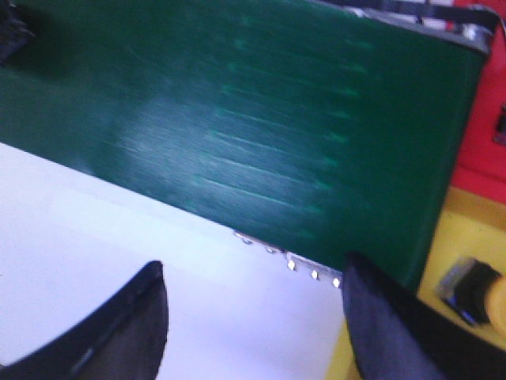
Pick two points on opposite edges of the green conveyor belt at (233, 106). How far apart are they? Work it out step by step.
Real size ≈ 27.5 cm
Edges: (29, 45), (450, 172)
Size in the image = √((450 - 29)² + (172 - 45)²) = 440 px
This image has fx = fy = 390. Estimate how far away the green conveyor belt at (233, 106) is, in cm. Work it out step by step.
Depth = focal length · real size / size in the image = 390 · 27.5 / 440 = 24.4 cm
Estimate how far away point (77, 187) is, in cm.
31.7
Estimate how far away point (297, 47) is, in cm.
24.3
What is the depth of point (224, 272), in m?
0.303
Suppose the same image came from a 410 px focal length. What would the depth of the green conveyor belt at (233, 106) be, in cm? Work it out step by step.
Depth = focal length · real size / size in the image = 410 · 27.5 / 440 = 25.6 cm
